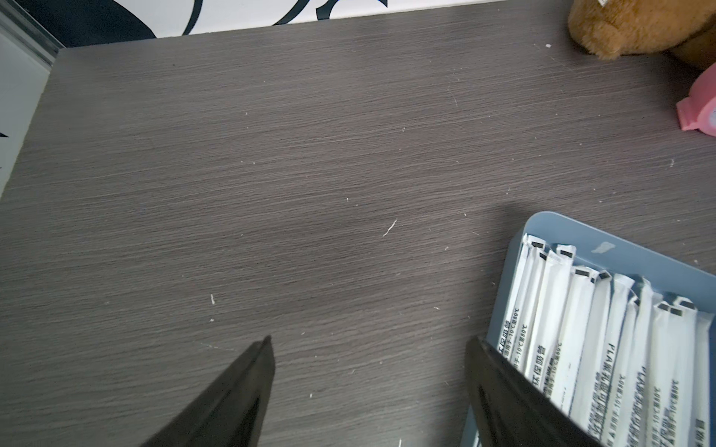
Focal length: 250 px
Operator: What's the camera depth reading for the spot at column 585, row 148 in inches? Return JSON.
Robot: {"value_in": 11.8}
Operator: The spot at column 588, row 88: less than 20 inches from camera? Return JSON.
Robot: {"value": true}
Operator: Is the spot at column 299, row 294 more in the foreground than the spot at column 214, row 156? Return JSON.
Robot: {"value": true}
Operator: For this image, is the spot at column 418, row 201 less than 17 inches away from the camera? Return JSON.
Robot: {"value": true}
Operator: The spot at column 582, row 193 is further than the spot at column 552, row 285 by how much in inches? Return JSON.
Robot: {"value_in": 2.0}
